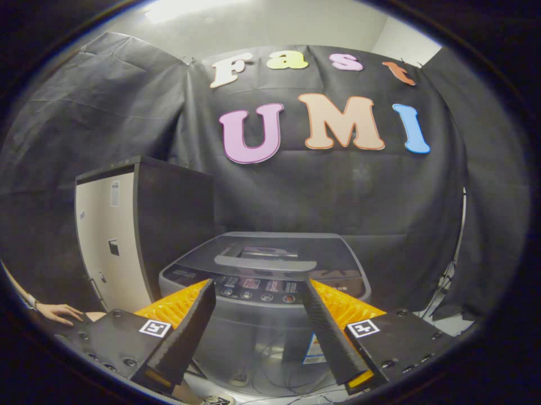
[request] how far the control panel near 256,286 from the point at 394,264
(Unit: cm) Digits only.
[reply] 65.3
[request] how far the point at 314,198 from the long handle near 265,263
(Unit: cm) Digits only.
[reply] 41.2
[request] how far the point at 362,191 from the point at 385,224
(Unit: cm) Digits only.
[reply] 17.5
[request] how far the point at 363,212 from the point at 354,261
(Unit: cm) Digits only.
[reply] 37.5
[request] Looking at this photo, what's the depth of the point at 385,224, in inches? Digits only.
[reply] 24.0
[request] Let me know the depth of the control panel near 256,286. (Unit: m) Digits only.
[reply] 0.249
